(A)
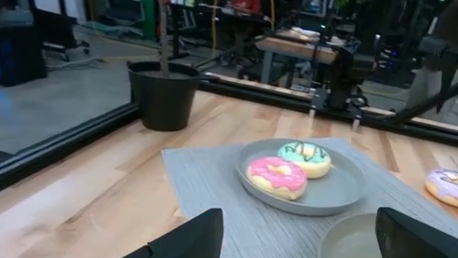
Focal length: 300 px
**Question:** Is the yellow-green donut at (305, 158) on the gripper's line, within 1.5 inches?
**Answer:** no

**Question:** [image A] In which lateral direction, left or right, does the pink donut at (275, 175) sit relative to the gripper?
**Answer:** left

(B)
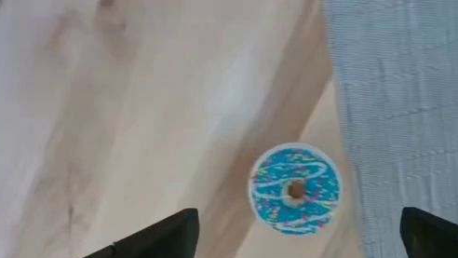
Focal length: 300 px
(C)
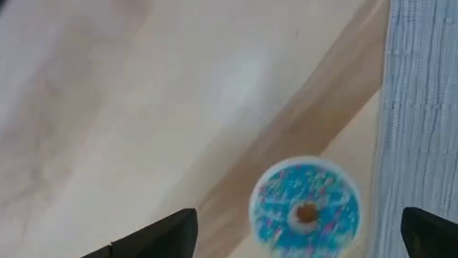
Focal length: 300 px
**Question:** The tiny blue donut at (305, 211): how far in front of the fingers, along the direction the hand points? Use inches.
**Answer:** 0.8

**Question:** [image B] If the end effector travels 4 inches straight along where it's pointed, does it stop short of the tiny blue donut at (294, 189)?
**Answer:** no

